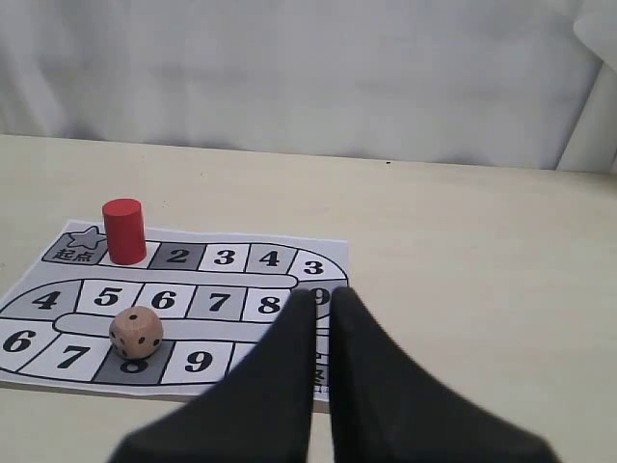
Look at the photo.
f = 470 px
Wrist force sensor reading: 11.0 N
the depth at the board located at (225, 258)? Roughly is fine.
477 millimetres

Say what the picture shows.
The picture shows a numbered game mat on a light table with a red cylinder and a round tan object resting on it, partly blocked by a dark blurry shape in the foreground.

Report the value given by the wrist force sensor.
11.0 N

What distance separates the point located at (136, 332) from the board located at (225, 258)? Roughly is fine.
143 millimetres

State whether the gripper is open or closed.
It appears closed.

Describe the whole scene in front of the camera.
A white and grey mat printed with numbers and curved lines lies on a pale tabletop. A red cylinder stands near its back left, and a round tan object with dark spots sits near its front. A plain whitish surface rises behind the table, and a dark, blurry shape fills the bottom centre of the view.

